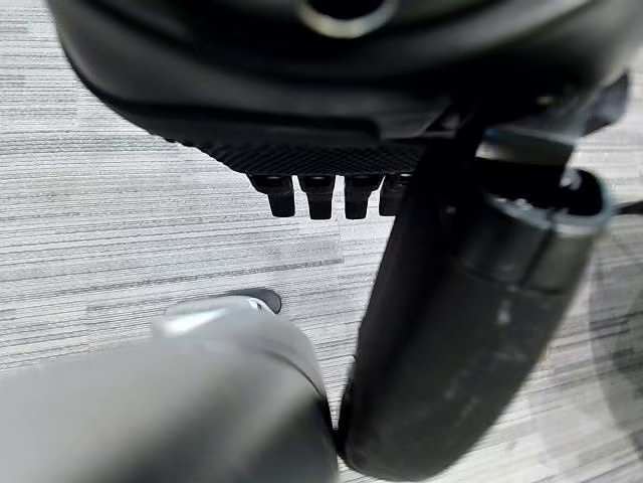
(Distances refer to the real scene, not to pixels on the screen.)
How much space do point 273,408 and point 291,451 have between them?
25 millimetres

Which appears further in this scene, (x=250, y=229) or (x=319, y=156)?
(x=250, y=229)

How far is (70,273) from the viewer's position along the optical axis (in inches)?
20.73

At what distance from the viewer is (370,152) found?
6.8 centimetres

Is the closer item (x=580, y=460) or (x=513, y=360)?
(x=513, y=360)

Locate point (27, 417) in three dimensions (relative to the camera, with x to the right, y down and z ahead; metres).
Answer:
(-0.140, 0.072, 0.134)

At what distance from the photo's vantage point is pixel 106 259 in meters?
0.542

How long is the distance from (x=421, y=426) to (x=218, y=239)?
0.586 metres

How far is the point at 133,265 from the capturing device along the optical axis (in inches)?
21.70

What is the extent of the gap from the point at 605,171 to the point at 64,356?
133.3 centimetres

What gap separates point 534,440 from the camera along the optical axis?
2.218ft

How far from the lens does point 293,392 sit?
0.420ft

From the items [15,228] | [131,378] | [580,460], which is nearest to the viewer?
[131,378]

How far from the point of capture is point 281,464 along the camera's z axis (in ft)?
0.349

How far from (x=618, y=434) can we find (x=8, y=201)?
4.504ft

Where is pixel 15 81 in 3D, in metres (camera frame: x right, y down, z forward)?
(-0.607, -0.330, 0.551)

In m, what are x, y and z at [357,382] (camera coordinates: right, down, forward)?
(0.005, 0.033, 0.079)

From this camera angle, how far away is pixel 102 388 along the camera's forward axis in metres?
0.152

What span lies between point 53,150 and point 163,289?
32.3 cm

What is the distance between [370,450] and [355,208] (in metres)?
0.114

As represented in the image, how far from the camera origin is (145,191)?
57.5 cm

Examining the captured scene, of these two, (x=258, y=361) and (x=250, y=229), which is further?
(x=250, y=229)

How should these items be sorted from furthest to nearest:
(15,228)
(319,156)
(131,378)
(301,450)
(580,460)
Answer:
(580,460)
(15,228)
(131,378)
(301,450)
(319,156)
